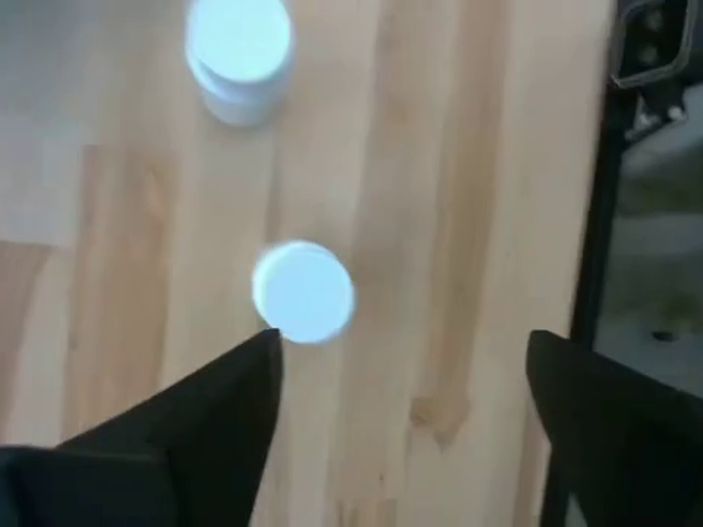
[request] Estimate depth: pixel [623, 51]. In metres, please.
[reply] Approximately 0.281 metres.
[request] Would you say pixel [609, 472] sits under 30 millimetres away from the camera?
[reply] No.
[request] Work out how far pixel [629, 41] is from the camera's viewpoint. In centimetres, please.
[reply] Approximately 27.9 centimetres.
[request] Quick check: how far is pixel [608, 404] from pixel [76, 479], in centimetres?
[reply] Approximately 7.4 centimetres.
